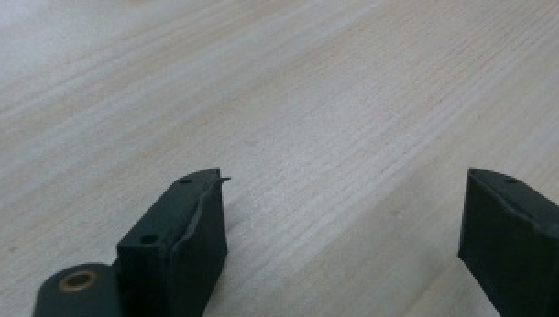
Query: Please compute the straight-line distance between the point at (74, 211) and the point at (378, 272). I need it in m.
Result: 0.086 m
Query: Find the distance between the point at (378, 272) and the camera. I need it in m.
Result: 0.110 m
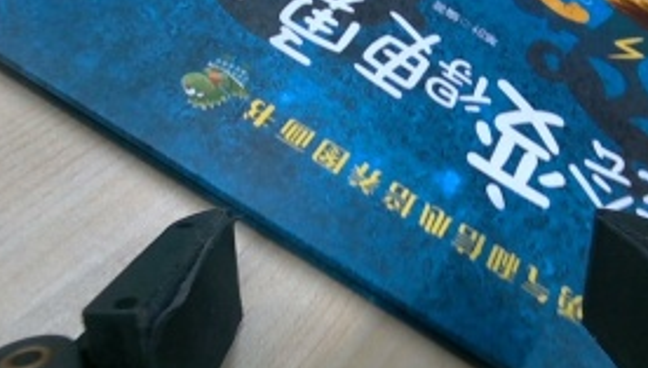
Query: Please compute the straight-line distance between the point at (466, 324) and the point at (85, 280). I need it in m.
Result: 0.081 m
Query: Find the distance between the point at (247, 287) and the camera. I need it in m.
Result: 0.113 m
